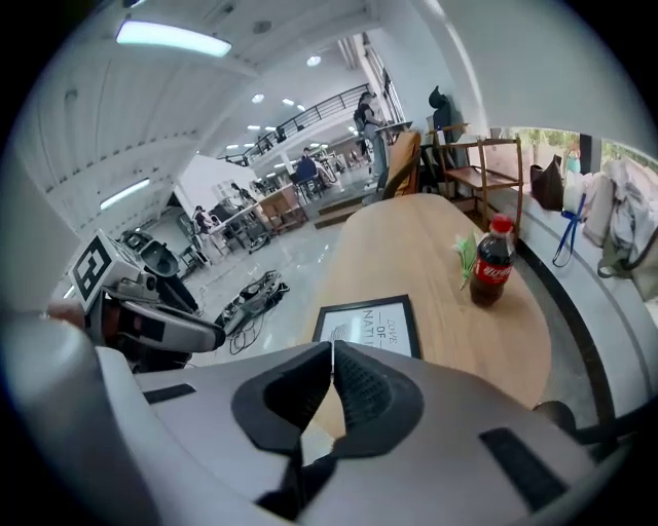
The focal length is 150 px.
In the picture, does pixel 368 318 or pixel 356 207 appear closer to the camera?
pixel 368 318

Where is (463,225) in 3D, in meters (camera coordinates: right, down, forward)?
(0.425, -0.129, 0.415)

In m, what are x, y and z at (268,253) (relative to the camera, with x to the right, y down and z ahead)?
(-1.062, -0.194, 2.486)

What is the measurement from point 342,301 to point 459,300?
25.7 cm

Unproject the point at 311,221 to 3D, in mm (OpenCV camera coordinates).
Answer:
(-417, -836, 2920)

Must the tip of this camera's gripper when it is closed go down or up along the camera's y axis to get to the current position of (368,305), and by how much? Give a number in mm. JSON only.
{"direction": "down", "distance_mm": 36}

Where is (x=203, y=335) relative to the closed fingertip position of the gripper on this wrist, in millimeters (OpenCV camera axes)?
(-119, 16, 12)

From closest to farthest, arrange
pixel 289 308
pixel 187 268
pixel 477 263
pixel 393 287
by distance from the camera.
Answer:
pixel 477 263
pixel 393 287
pixel 289 308
pixel 187 268

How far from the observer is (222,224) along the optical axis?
3.295m

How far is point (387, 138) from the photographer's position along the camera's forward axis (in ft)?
6.739

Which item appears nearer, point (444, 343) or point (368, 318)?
point (444, 343)

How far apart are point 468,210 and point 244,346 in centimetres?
225.0

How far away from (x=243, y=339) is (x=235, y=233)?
3272 mm

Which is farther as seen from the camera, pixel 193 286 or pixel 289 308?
pixel 193 286

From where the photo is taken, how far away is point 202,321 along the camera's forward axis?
13.1cm

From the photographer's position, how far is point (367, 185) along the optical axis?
247.7 centimetres

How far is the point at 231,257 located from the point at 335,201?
2.820 metres

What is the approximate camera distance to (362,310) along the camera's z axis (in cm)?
32.6

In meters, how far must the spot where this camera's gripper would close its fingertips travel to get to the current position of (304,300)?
1.137

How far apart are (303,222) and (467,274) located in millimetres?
3022

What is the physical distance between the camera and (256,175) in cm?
443.3

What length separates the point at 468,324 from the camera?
0.701 ft

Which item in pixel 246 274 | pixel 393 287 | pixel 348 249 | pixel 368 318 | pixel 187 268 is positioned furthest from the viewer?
pixel 187 268

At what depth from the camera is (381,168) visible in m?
2.569

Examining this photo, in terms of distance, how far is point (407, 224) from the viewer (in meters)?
0.554

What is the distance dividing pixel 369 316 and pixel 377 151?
3.075 m

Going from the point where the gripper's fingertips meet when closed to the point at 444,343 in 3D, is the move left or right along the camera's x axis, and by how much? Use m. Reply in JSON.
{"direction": "right", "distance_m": 0.194}
